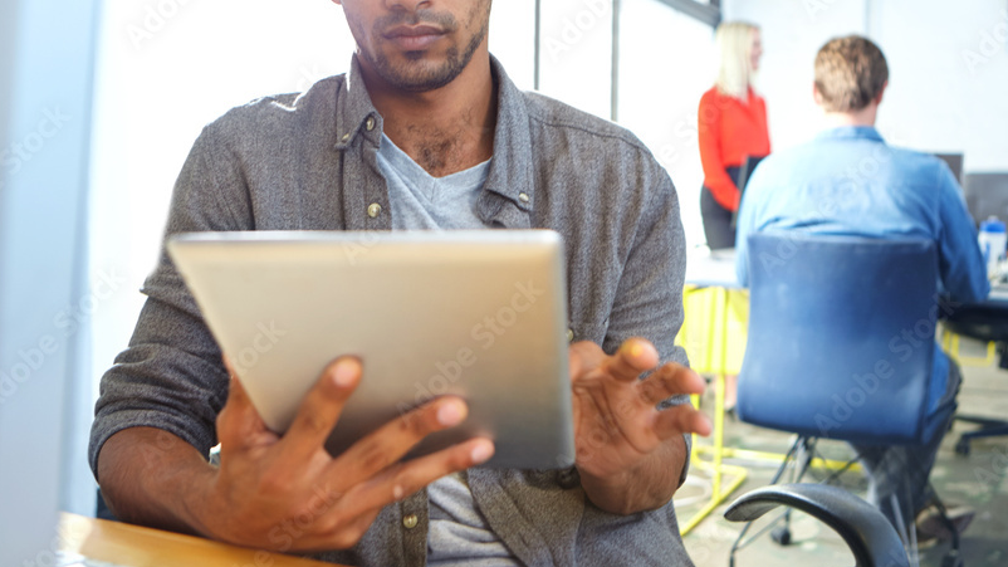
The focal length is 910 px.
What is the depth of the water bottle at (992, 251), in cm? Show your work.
Endpoints: (985, 220), (995, 278)
Real span ≈ 22.4 cm
Span in the image = √((995 - 985)² + (278 - 220)²) = 59 px
Depth = focal length · real span / span in the image = 910 · 22.4 / 59 = 345.5 cm
